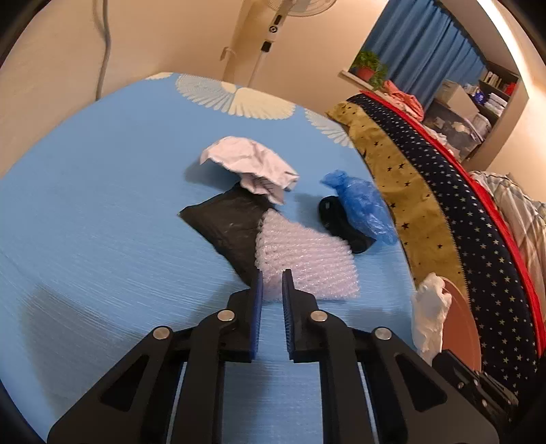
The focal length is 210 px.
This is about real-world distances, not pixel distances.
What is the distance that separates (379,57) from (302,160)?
2187mm

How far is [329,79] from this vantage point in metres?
1.196

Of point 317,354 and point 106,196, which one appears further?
point 106,196

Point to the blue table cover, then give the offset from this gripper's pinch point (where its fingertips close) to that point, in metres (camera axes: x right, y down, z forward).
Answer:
[102,222], offset (-0.126, -0.036, -0.012)

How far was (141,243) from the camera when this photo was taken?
12.4 centimetres

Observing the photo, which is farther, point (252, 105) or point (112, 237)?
point (252, 105)

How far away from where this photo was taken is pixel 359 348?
2.52 inches

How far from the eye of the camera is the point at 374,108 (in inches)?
28.01

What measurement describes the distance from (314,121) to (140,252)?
0.417 metres

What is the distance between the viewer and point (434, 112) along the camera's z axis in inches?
64.55

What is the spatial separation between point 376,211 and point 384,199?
17.78 inches

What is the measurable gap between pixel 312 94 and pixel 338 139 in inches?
46.66

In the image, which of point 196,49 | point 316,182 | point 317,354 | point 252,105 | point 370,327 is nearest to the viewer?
point 317,354

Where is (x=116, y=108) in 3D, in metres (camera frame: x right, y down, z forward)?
(-0.221, -0.162, 0.203)

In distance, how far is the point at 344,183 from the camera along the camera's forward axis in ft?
0.588

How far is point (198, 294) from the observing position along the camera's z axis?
12.0 cm

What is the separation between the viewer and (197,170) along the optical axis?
19.2 cm

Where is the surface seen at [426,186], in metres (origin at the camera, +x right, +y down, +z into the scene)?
(0.388, -0.092, 0.427)
